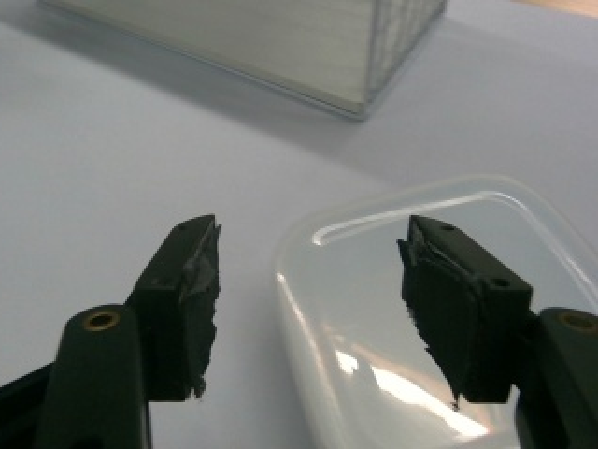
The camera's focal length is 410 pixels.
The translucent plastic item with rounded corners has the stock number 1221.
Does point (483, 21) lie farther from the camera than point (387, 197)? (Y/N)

Y

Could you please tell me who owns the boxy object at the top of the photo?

Sorry, I can't tell from the photo.

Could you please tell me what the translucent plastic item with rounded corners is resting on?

On a pale, whitish surface

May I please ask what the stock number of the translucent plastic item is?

Its stock number is 1221.

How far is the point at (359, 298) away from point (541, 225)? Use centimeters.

about 12.0 centimeters

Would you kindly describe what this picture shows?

Two black, worn gripper fingers are held above a pale surface, with a translucent plastic item with rounded corners below them and a clear-sided, boxy object at the top.

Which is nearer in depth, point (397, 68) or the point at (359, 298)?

the point at (359, 298)

